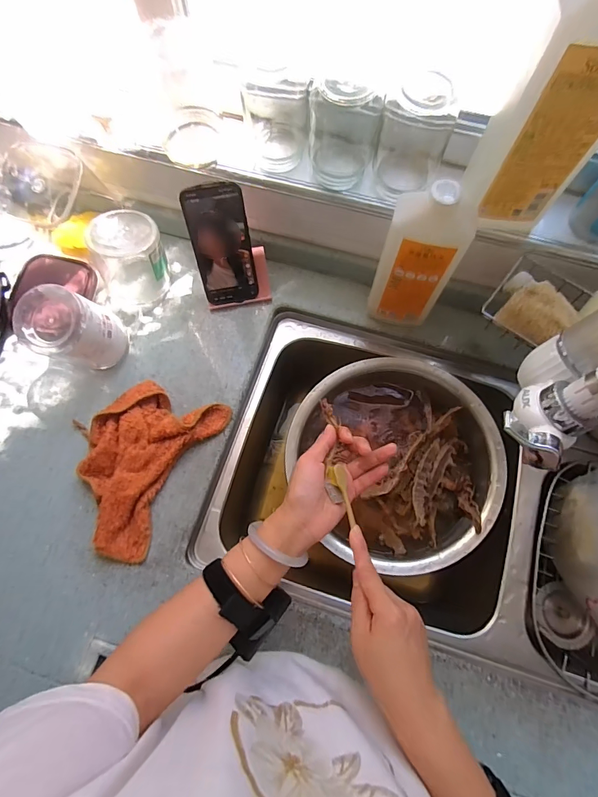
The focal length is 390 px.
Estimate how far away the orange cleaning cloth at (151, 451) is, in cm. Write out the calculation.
Edges: (212, 404), (114, 562)
Actual size across the view ~ 24.4 cm
Size in pixels = sqrt((212 - 114)**2 + (562 - 404)**2) = 186 px
Depth = focal length * actual size / size in pixels = 390 * 24.4 / 186 = 51.2 cm
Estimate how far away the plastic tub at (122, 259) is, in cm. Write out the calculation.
Edges: (115, 209), (142, 308)
Actual size across the view ~ 14.9 cm
Size in pixels = sqrt((142 - 115)**2 + (308 - 209)**2) = 103 px
Depth = focal length * actual size / size in pixels = 390 * 14.9 / 103 = 56.4 cm
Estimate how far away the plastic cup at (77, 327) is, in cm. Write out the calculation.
Edges: (17, 303), (125, 356)
Actual size across the view ~ 15.7 cm
Size in pixels = sqrt((125 - 17)**2 + (356 - 303)**2) = 120 px
Depth = focal length * actual size / size in pixels = 390 * 15.7 / 120 = 51.0 cm
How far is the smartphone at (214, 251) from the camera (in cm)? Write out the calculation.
Edges: (208, 183), (232, 303)
Actual size across the view ~ 16.8 cm
Size in pixels = sqrt((232 - 208)**2 + (303 - 183)**2) = 122 px
Depth = focal length * actual size / size in pixels = 390 * 16.8 / 122 = 53.7 cm
